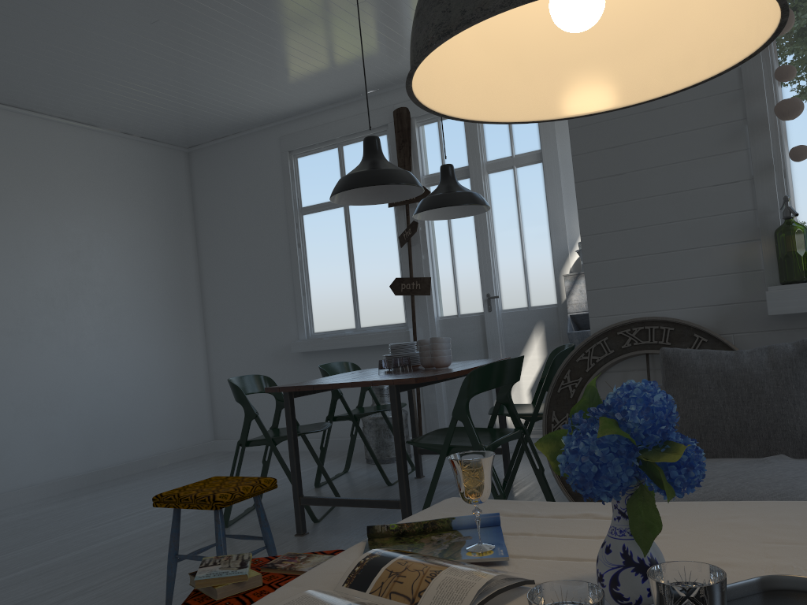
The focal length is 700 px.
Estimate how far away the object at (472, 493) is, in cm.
142.5
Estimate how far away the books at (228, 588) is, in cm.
185.4
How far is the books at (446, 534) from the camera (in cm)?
147.6
